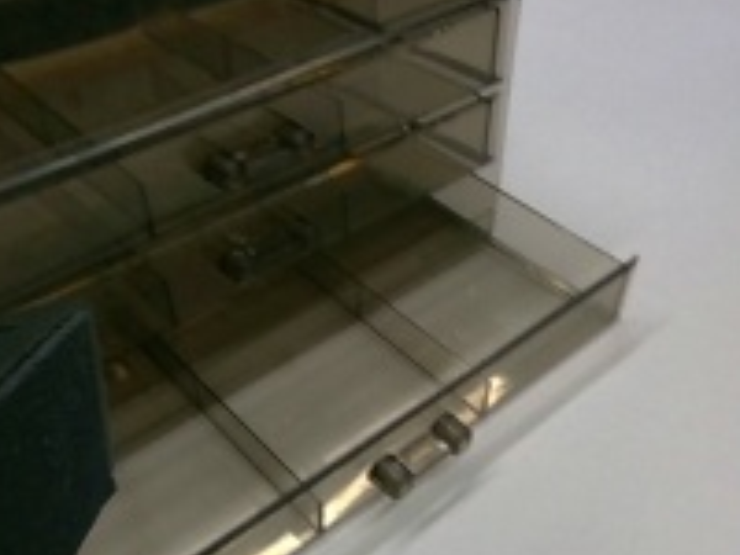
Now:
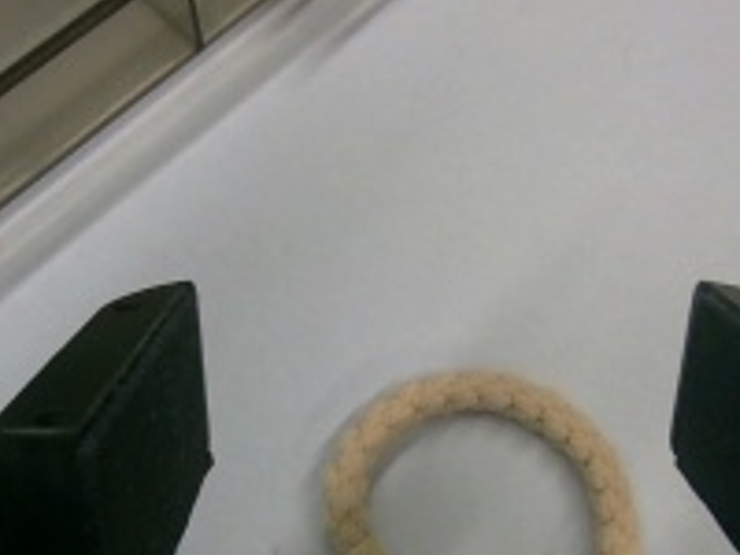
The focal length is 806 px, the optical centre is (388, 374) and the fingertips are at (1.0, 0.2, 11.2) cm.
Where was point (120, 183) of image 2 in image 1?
out of view
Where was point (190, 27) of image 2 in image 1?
[316, 522]
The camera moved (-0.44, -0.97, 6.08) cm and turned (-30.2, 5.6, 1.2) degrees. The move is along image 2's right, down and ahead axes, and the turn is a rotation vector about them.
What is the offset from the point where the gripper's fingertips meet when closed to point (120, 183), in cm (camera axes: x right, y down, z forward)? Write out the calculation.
In image 1: out of view, so can't triangulate
Estimated depth ≈ 16.7 cm
Right of the camera = (x - centre x) * depth / focal length = (120 - 388) * 16.7 / 806 = -5.6 cm
Down from the camera = (y - centre y) * depth / focal length = (183 - 374) * 16.7 / 806 = -4.0 cm
From the fingertips = (right, down, depth) - fingertips = (-5.6, -4.0, 16.7) - (1.0, 0.2, 11.2) = (-6.6, -4.2, 5.5) cm
Between the fingers? no
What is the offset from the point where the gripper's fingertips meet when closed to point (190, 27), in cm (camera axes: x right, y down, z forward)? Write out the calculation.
In image 1: (316, 522)
Lens distortion: small
Corrected for the turn = (316, 522) rotated by (30.2, -5.6, -1.2) degrees = (227, 85)
Disparity in y = 85 - 27 = 58 px
Pixels from centre = 85 - 374 = -289 px
Depth = (focal length * move down - pixels from centre * move ahead) / disparity = (806 * (-0.97) - (-289) * 6.08) / 58 = (-781.82 - (-1757.12)) / 58 = 975.3 / 58 = 16.8 cm
Right of the camera = (x - centre x) * depth / focal length = (190 - 388) * 16.8 / 806 = -4.1 cm
Down from the camera = (y - centre y) * depth / focal length = (27 - 374) * 16.8 / 806 = -7.2 cm
From the fingertips = (right, down, depth) - fingertips = (-4.1, -7.2, 16.8) - (1.0, 0.2, 11.2) = (-5.1, -7.4, 5.6) cm
Between the fingers? no
